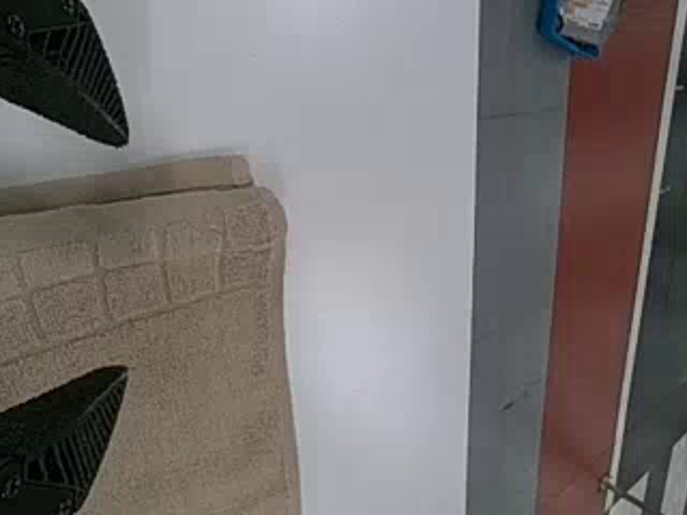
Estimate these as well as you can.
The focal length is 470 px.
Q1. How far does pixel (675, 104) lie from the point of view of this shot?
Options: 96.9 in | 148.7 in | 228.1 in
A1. 96.9 in

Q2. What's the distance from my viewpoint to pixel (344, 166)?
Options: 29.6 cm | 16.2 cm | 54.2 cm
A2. 29.6 cm

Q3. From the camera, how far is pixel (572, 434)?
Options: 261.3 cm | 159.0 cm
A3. 261.3 cm

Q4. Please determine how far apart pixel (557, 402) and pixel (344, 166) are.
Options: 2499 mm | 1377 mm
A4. 2499 mm

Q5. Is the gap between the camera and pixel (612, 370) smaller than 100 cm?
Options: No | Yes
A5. No

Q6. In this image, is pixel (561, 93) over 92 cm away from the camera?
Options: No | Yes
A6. Yes

